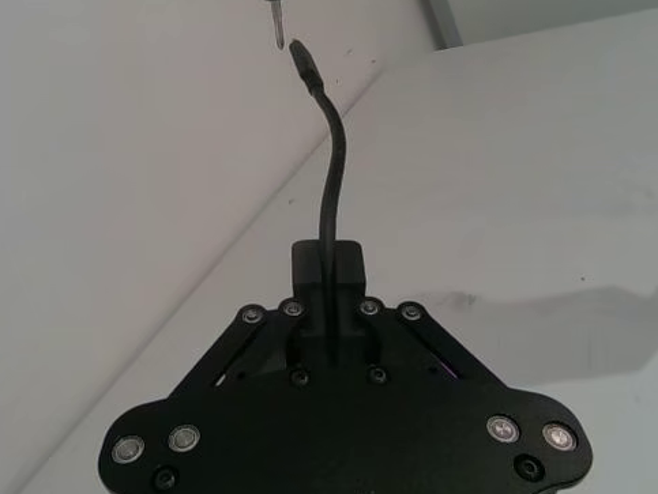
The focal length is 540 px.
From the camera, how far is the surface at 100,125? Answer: 45.7 centimeters.
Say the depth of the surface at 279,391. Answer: The depth is 11.0 centimeters.
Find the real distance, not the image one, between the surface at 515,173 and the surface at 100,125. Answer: The distance is about 39.8 centimeters.
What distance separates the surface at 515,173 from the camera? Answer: Looks like 54.1 centimeters.
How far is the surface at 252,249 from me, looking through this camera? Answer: Roughly 59.0 centimeters from the viewpoint.
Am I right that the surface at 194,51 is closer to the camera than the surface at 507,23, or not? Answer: Yes
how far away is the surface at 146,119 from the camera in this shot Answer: Approximately 49.9 centimeters.
